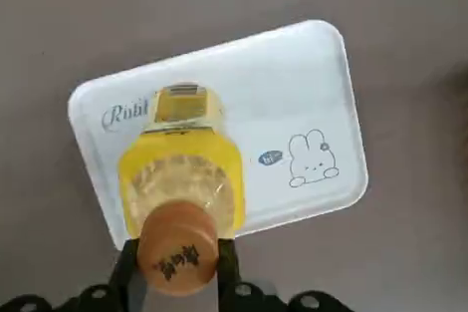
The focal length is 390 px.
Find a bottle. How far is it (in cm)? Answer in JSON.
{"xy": [181, 168], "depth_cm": 16.9}
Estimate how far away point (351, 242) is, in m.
0.47
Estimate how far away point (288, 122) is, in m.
0.44
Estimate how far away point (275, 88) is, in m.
0.43
